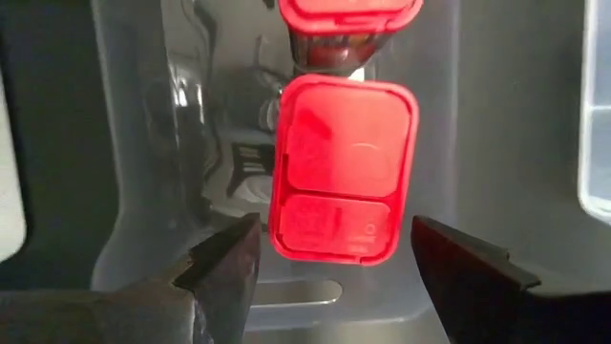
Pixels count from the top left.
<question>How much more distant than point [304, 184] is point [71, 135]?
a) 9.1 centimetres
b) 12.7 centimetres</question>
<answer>a) 9.1 centimetres</answer>
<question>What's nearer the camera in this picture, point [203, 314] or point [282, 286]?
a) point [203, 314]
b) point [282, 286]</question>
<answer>a) point [203, 314]</answer>
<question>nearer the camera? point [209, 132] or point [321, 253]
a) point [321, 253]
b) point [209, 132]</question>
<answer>a) point [321, 253]</answer>
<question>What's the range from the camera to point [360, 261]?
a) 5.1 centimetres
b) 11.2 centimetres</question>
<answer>b) 11.2 centimetres</answer>
